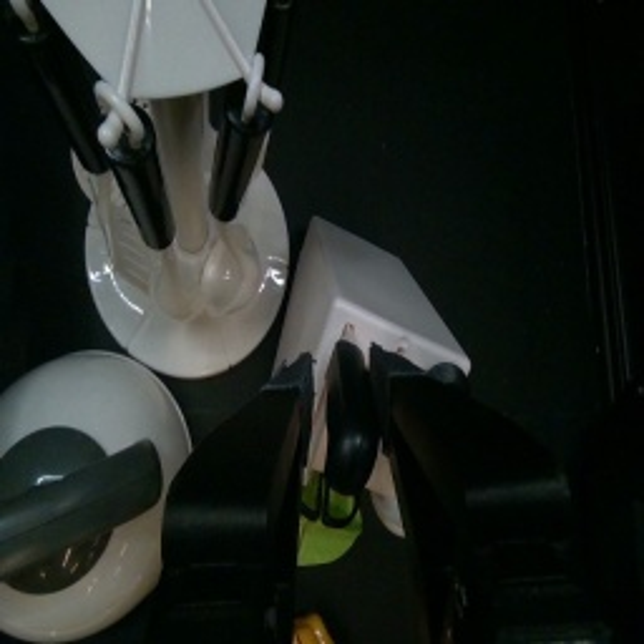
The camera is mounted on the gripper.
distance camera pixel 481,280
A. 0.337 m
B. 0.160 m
A
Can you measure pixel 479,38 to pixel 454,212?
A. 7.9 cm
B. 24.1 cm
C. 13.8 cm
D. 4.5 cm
C
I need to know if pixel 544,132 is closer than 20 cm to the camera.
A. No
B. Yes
A
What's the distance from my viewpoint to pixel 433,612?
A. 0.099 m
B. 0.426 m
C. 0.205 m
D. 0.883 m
A
